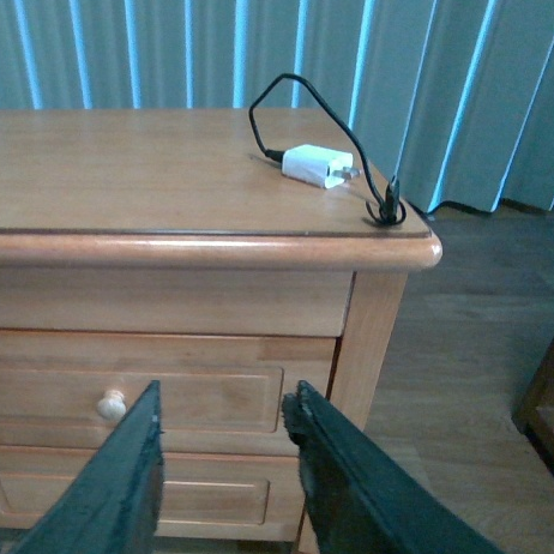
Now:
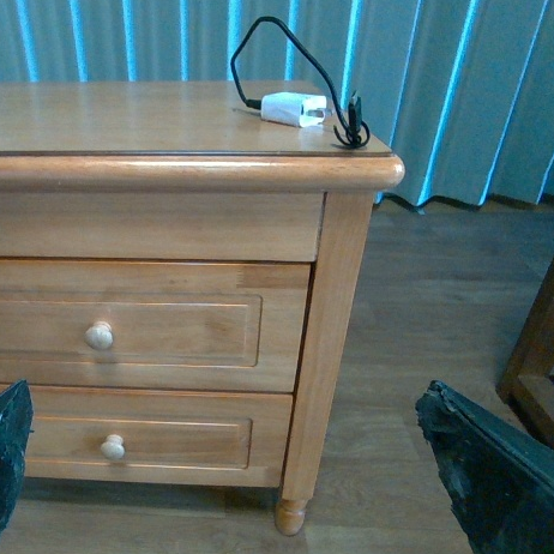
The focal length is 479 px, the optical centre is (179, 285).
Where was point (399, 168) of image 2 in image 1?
[437, 249]
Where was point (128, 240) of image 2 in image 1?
[143, 314]
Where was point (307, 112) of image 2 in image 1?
[333, 172]
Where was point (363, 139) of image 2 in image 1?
[399, 218]
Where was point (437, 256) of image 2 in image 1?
[448, 267]
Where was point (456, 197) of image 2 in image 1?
[468, 203]
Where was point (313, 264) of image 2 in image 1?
[339, 338]
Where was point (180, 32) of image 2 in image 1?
[185, 37]
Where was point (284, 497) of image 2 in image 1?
[300, 549]
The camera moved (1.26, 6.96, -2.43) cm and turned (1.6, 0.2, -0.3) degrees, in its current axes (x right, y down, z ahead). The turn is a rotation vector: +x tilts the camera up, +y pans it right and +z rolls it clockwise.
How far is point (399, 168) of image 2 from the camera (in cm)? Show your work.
Same point in image 1: (437, 249)
Lens distortion: small
Corrected for the turn = (437, 249) rotated by (-1.6, -0.2, 0.3) degrees = (435, 264)
Disparity in y = 264 - 168 = 96 px
Pixels from centre = 264 - 285 = -21 px
Depth = (focal length * move down - pixels from centre * move ahead) / disparity = (479 * 6.96 - (-21) * (-2.43)) / 96 = (3333.84 - 51.03) / 96 = 3282.81 / 96 = 34.2 cm
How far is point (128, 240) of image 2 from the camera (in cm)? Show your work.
Same point in image 1: (143, 314)
Lens distortion: small
Corrected for the turn = (143, 314) rotated by (-1.6, -0.2, 0.3) degrees = (141, 327)
Disparity in y = 327 - 240 = 87 px
Pixels from centre = 327 - 285 = 42 px
Depth = (focal length * move down - pixels from centre * move ahead) / disparity = (479 * 6.96 - 42 * (-2.43)) / 87 = (3333.84 - (-102.06)) / 87 = 3435.9 / 87 = 39.5 cm
